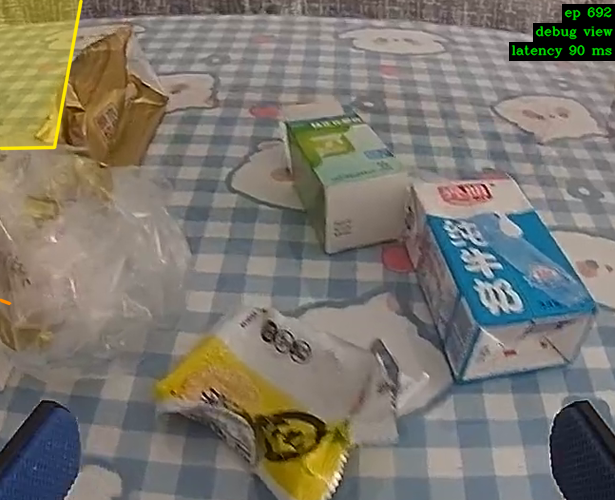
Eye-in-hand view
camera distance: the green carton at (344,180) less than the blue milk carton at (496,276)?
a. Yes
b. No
b

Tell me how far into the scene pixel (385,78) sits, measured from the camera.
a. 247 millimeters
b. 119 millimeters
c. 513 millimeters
c

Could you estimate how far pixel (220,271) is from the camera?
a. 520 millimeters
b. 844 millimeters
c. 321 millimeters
c

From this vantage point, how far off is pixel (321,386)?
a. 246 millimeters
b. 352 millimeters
a

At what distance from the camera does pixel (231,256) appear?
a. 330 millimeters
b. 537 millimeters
a

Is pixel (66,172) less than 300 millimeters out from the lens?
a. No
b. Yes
b

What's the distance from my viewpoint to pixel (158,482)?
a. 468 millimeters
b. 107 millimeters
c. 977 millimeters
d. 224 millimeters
d

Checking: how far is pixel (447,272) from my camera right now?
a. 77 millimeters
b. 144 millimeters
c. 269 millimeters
c

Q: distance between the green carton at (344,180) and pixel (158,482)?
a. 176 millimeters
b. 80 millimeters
a

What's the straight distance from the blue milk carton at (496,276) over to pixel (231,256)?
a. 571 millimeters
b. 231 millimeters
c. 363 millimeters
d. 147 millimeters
d

